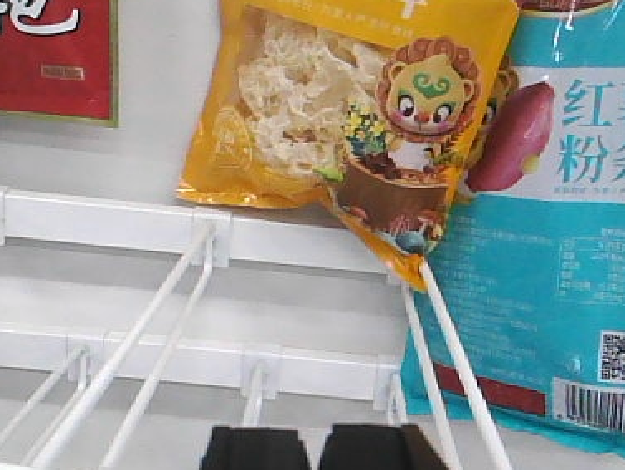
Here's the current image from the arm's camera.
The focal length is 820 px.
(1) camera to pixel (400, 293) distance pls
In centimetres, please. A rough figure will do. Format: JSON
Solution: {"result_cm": 57}
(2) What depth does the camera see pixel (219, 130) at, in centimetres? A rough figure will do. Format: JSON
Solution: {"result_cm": 50}
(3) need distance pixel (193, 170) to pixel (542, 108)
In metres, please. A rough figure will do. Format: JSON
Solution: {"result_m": 0.22}
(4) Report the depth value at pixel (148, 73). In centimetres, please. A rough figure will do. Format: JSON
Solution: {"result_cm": 53}
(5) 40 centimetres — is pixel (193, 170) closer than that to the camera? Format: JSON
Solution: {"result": false}
